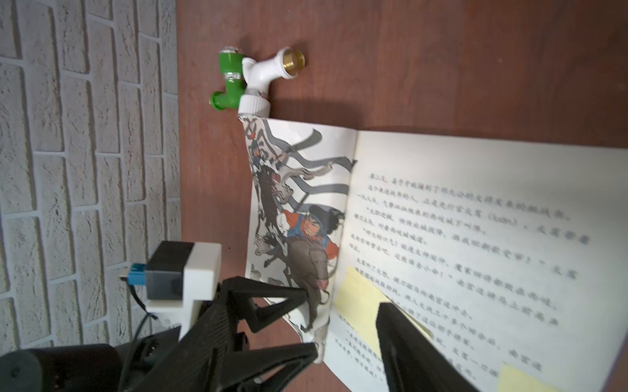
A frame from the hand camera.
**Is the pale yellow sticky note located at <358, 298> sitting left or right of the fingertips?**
Right

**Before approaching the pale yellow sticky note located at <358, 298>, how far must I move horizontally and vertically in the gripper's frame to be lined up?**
4.9 cm to the right, 8.8 cm down

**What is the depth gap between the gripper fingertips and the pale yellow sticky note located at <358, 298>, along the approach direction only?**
8.2 cm

